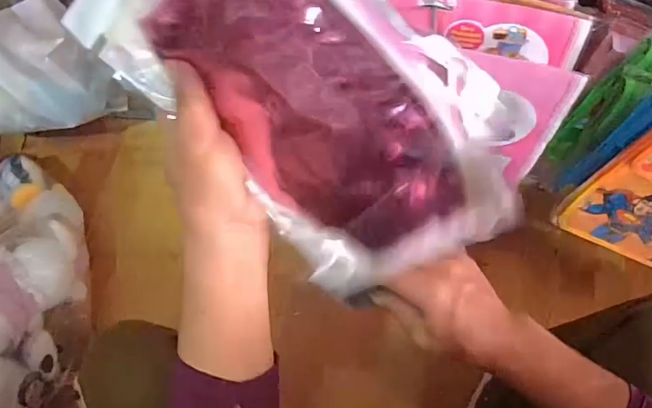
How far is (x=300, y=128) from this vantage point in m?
0.28

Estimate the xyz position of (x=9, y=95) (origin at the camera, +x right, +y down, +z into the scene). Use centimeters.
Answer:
(-48.5, -18.9, 65.7)

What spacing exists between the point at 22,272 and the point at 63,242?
0.278ft

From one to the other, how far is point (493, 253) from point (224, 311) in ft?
2.21

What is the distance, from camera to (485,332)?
13.29 inches

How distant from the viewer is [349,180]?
11.09 inches

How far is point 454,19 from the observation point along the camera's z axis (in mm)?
431

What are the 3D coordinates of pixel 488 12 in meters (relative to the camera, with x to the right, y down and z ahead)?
(0.149, -0.182, 0.425)

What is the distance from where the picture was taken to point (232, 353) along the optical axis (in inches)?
11.77

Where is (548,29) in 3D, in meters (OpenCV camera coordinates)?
(0.215, -0.176, 0.434)

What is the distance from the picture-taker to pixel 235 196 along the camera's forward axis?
0.28m

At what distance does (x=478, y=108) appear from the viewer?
26.8 cm

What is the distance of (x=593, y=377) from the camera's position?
306 mm

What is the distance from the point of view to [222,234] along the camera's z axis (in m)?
0.28
